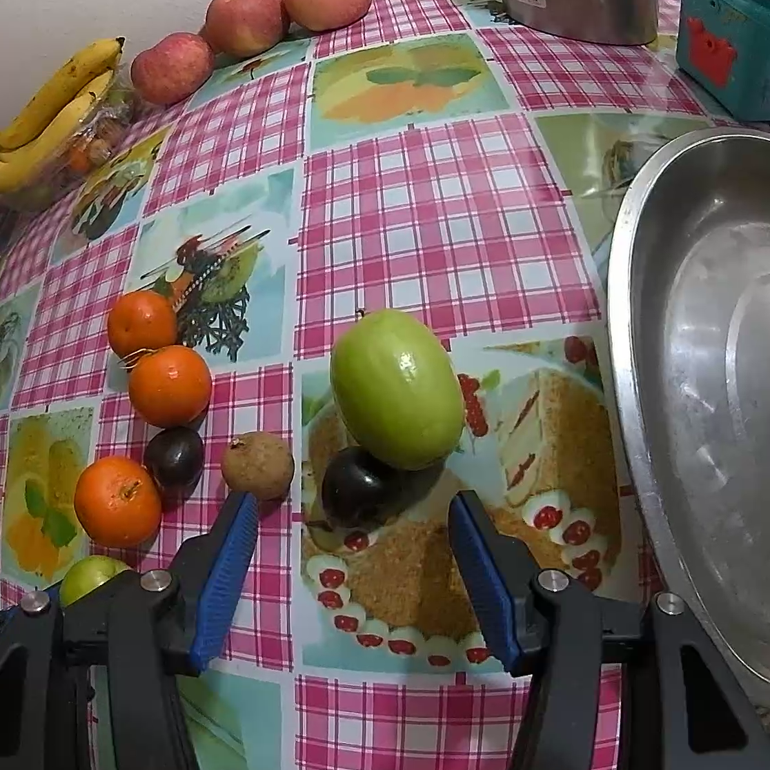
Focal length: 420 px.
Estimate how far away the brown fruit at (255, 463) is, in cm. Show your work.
Physical size ≈ 2.5 cm
Opposite edges: (224, 452), (293, 476)
Size in pixels = sqrt((293 - 224)^2 + (476 - 452)^2) = 73 px
Depth = focal length * physical size / size in pixels = 420 * 2.5 / 73 = 14.4 cm
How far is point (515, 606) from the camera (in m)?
0.07
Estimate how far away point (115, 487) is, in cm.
14.6
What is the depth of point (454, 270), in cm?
15.8
